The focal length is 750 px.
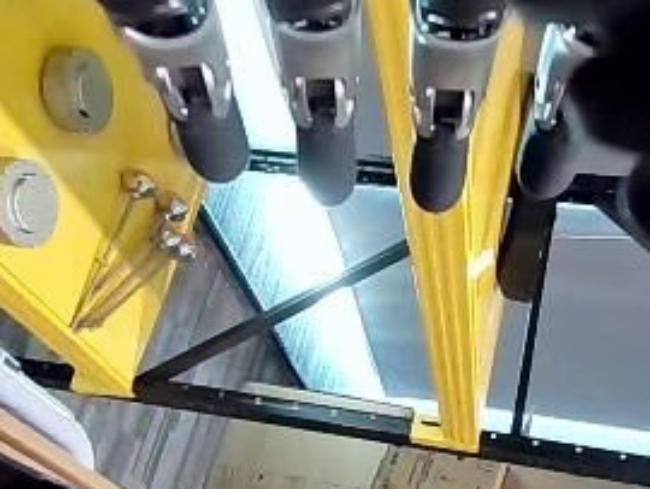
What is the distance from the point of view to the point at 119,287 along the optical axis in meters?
1.03

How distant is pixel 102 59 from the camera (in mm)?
958

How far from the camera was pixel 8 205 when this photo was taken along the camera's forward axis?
0.82 meters

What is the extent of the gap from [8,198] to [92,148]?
6.46 inches

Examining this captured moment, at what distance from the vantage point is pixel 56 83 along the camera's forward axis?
88.7 cm

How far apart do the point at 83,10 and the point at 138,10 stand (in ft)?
2.89

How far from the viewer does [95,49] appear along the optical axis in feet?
3.15

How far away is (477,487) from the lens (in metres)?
1.54

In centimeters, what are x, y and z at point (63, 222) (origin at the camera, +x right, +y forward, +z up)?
(-30.3, 91.8, 1.9)

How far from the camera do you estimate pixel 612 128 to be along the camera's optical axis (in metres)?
0.08

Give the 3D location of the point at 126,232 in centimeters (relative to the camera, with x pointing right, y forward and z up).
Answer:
(-26.2, 103.5, 1.0)

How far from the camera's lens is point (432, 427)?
970 mm

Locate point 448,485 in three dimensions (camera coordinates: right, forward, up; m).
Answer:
(0.269, 1.549, -0.522)

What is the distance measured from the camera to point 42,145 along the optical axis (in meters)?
0.88

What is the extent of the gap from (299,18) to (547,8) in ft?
0.18
